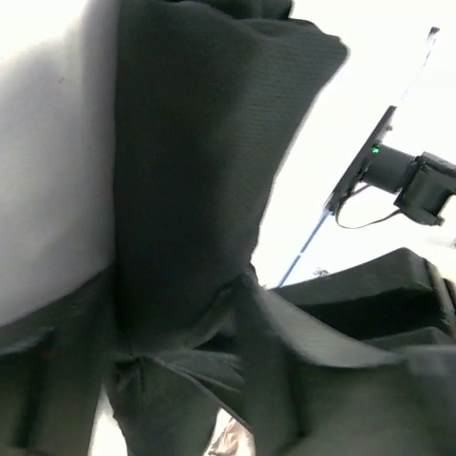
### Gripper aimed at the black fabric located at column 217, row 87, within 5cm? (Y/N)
N

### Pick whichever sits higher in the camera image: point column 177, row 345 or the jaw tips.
the jaw tips

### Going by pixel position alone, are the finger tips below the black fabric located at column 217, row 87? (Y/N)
Y

